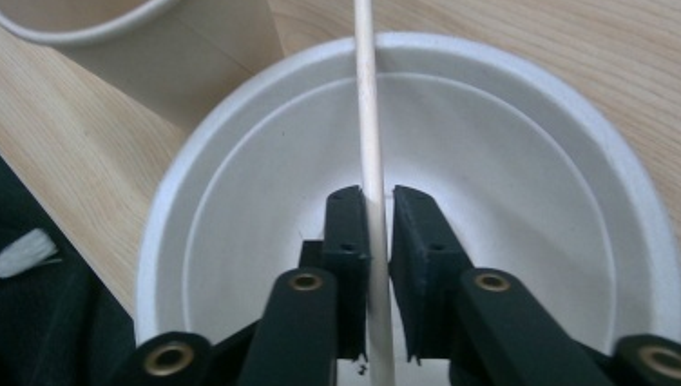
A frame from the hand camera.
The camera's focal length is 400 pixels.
What's the z-distance of the white bowl at (522, 158) from the camera? (in metres) Answer: 0.121m
Which is nearest the camera out of pixel (672, 78) and pixel (109, 323)? Answer: pixel (672, 78)
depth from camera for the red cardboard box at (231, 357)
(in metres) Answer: There isn't a red cardboard box in this view.
Tell me the distance between the camera and pixel (310, 37). (in metres) Answer: 0.186m
